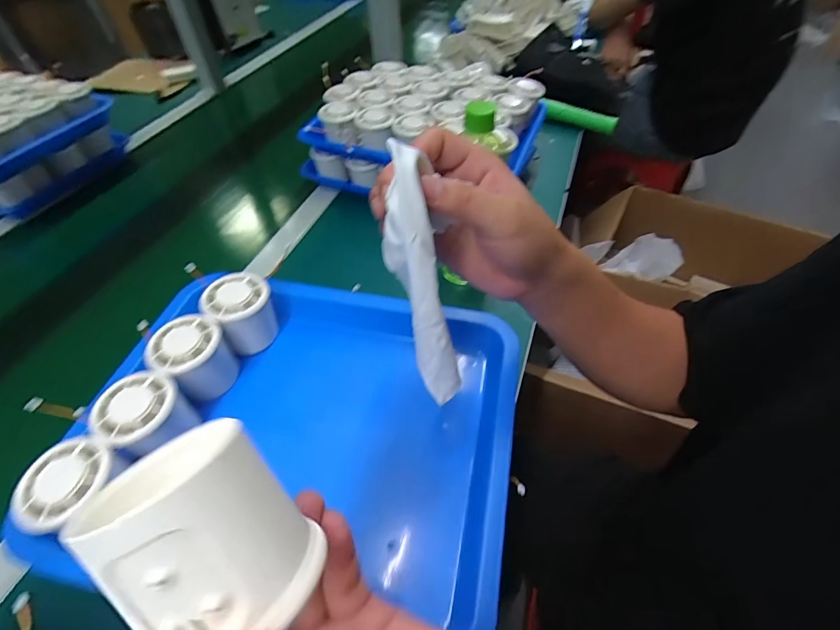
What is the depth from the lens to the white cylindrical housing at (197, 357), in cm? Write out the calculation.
Edges: (158, 329), (233, 384)
Physical size across the view ~ 8.1 cm
Size in pixels = sqrt((233 - 158)**2 + (384 - 329)**2) = 93 px
Focal length ~ 410 px
Depth = focal length * physical size / size in pixels = 410 * 8.1 / 93 = 35.7 cm
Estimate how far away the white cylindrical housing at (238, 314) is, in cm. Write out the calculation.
Edges: (214, 280), (270, 345)
Physical size across the view ~ 7.9 cm
Size in pixels = sqrt((270 - 214)**2 + (345 - 280)**2) = 86 px
Depth = focal length * physical size / size in pixels = 410 * 7.9 / 86 = 37.7 cm
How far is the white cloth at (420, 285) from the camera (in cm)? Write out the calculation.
Edges: (396, 140), (434, 400)
Physical size across the view ~ 15.6 cm
Size in pixels = sqrt((434 - 396)**2 + (400 - 140)**2) = 263 px
Depth = focal length * physical size / size in pixels = 410 * 15.6 / 263 = 24.3 cm
